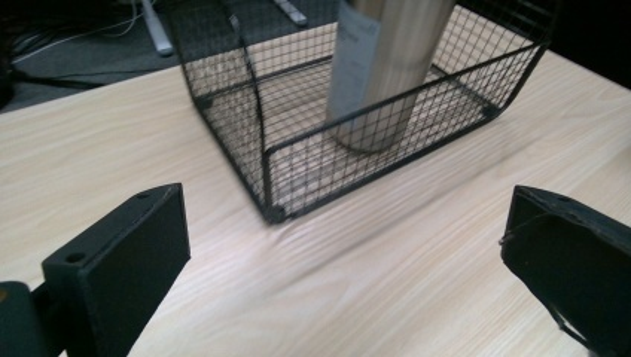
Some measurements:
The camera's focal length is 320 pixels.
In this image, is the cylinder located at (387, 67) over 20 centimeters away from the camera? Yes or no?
Yes.
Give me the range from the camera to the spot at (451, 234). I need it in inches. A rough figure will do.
11 inches.
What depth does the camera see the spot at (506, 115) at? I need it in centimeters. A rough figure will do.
39 centimeters.
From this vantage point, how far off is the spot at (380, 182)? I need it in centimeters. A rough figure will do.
32 centimeters.
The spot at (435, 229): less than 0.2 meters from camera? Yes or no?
No.
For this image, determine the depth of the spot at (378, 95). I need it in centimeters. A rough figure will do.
29 centimeters.
